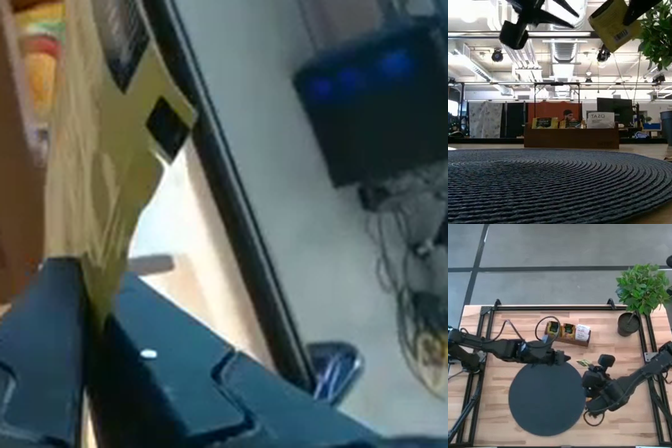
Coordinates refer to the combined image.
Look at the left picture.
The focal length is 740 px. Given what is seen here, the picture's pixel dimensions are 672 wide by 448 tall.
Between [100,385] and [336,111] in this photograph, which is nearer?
[100,385]

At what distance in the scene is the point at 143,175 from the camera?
89 millimetres

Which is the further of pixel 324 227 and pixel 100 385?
pixel 324 227

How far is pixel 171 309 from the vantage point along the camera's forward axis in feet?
0.291

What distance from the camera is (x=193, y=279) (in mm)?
517

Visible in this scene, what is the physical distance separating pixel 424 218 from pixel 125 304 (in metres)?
3.422

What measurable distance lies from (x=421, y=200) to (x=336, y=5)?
90.8cm

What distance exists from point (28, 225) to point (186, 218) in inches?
7.58

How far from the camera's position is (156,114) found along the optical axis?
0.283 feet

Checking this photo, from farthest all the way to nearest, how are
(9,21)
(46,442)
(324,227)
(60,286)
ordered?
(324,227), (9,21), (60,286), (46,442)

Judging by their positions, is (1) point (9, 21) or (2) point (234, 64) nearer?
(1) point (9, 21)

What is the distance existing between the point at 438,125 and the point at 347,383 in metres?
2.291

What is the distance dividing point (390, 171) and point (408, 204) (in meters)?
0.570

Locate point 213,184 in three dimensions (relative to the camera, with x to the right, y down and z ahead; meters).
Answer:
(-0.010, -0.030, 0.563)

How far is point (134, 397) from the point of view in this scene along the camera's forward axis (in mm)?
80

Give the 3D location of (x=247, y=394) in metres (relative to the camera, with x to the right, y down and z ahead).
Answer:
(0.002, 0.015, 0.070)

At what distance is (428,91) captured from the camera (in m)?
2.736

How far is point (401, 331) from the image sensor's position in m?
3.085

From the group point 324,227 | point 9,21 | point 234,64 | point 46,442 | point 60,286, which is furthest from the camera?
point 324,227

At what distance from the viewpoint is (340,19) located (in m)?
3.250

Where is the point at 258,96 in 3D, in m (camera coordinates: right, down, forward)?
(0.110, -0.443, 2.628)

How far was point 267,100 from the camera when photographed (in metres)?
2.668

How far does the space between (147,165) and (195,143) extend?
0.474 meters
